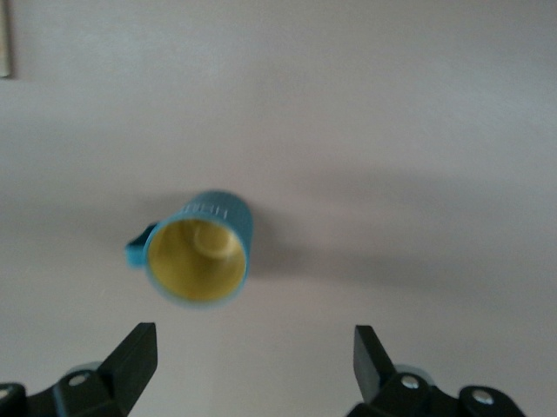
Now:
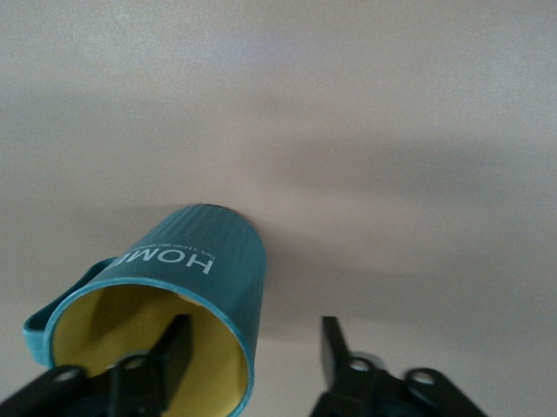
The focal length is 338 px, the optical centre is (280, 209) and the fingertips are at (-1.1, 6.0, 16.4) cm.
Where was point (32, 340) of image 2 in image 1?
[133, 251]
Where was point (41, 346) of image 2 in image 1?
[137, 255]
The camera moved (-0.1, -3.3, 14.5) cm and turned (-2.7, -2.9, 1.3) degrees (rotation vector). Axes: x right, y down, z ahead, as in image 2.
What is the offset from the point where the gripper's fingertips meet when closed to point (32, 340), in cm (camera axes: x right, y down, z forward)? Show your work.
In image 1: (133, 251)
Lens distortion: small
With the camera's turn undone = (133, 251) rotated by (2.7, 2.9, -1.3) degrees = (154, 237)
Parallax in x = 154 - 32 = 122 px
Pixels from centre = 154 - 280 = -126 px
Depth = (focal length * move right - pixels from centre * move ahead) / parallax = (338 * (-0.1) - (-126) * 14.5) / 122 = (-33.8 - (-1827)) / 122 = 1793.2 / 122 = 14.7 cm
Right of the camera: about -10.9 cm
Down from the camera: about 5.8 cm
Offset = (right, down, depth) - fingertips = (-10.9, 5.8, 14.7) - (-1.1, 6.0, 16.4) = (-9.8, -0.2, -1.7) cm
Would the fingertips close on that exact spot? no
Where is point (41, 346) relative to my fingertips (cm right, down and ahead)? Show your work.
In image 1: (137, 255)
Lens distortion: small
With the camera's turn undone = (137, 255) rotated by (2.7, 2.9, -1.3) degrees = (158, 241)
Parallax in x = 158 - 41 = 117 px
Pixels from centre = 158 - 280 = -122 px
Depth = (focal length * move right - pixels from centre * move ahead) / parallax = (338 * (-0.1) - (-122) * 14.5) / 117 = (-33.8 - (-1769)) / 117 = 1735.2 / 117 = 14.8 cm
Right of the camera: about -10.6 cm
Down from the camera: about 6.1 cm
Offset = (right, down, depth) - fingertips = (-10.6, 6.1, 14.8) - (-1.1, 6.0, 16.4) = (-9.5, 0.1, -1.6) cm
Would the fingertips close on that exact spot? no
